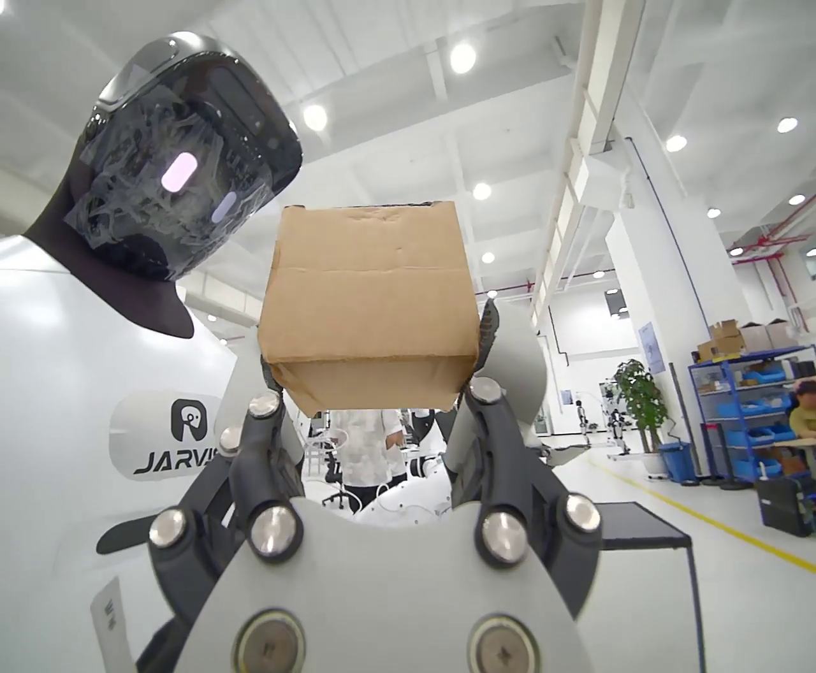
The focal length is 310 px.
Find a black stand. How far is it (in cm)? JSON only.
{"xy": [644, 529], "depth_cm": 74.6}
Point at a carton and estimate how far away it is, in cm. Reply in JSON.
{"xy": [366, 313], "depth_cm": 10.3}
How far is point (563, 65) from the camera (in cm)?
363.6
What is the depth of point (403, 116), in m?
3.839
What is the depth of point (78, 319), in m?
0.204
